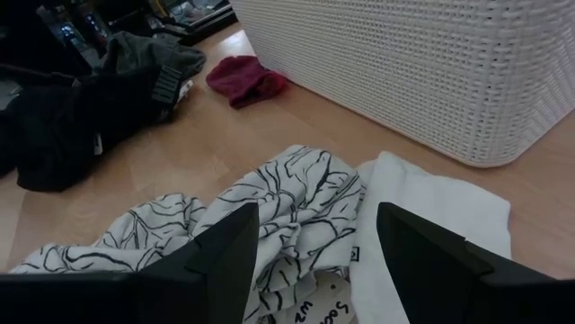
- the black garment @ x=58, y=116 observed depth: 333mm
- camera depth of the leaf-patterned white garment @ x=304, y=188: 171mm
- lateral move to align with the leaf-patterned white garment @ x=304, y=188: 3mm left
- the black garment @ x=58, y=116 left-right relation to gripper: left
